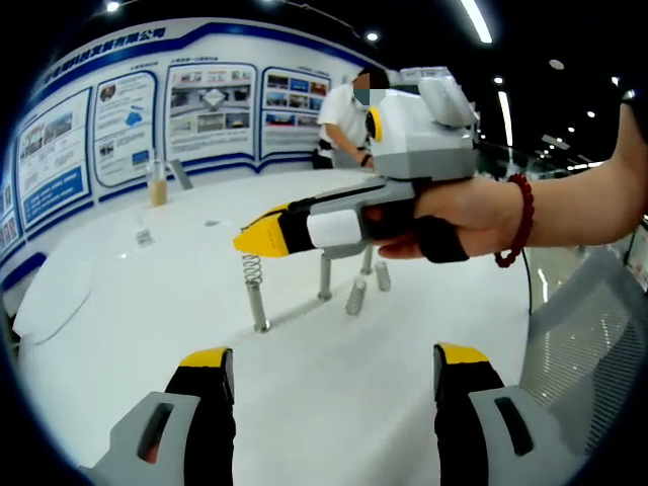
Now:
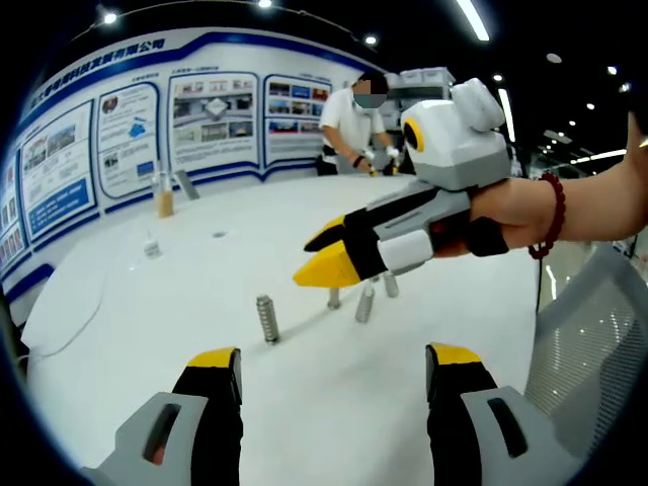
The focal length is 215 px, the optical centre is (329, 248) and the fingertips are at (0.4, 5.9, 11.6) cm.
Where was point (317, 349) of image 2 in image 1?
[307, 340]
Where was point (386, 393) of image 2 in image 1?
[378, 386]
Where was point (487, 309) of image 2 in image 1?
[480, 308]
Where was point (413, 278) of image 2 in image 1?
[405, 273]
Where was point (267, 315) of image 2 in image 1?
[256, 303]
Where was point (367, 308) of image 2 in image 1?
[358, 300]
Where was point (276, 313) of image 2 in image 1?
[263, 302]
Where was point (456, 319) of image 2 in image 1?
[449, 316]
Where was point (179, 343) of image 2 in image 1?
[169, 333]
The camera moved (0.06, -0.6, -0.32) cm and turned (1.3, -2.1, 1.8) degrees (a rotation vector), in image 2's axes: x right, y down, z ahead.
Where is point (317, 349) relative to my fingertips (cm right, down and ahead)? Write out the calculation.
Match in image 1: (307, 340)
Lens distortion: small
Corrected for the turn = (307, 340) rotated by (-1.3, 2.1, -1.8) degrees = (318, 346)
Shift in y = 346 - 349 = -3 px, too small to triangulate
Depth ~ 19.6 cm
Right of the camera ~ -1.2 cm
Down from the camera ~ 10.0 cm
From the fingertips = (right, down, depth) - fingertips = (-1.2, 10.0, 19.6) - (0.4, 5.9, 11.6) = (-1.6, 4.1, 8.0) cm
Would closing now pinch that exact spot? no
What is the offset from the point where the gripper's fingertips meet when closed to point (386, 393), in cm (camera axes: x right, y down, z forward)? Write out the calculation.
Match in image 1: (378, 386)
Lens distortion: too large to triangulate
Depth ~ 14.9 cm
Right of the camera ~ 4.9 cm
Down from the camera ~ 12.4 cm
From the fingertips = (right, down, depth) - fingertips = (4.9, 12.4, 14.9) - (0.4, 5.9, 11.6) = (4.5, 6.5, 3.3) cm
Would closing now pinch that exact spot? no
